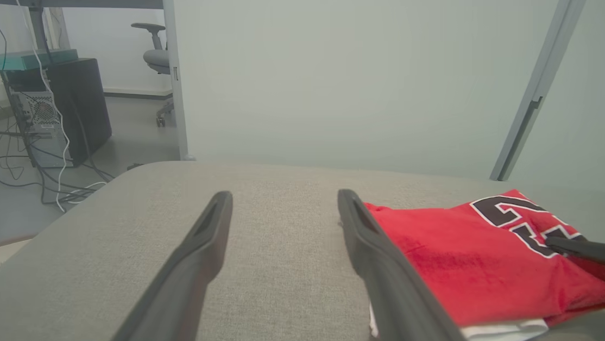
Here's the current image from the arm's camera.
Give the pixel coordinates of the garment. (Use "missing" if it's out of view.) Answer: column 463, row 254
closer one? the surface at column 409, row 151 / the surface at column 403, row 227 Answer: the surface at column 403, row 227
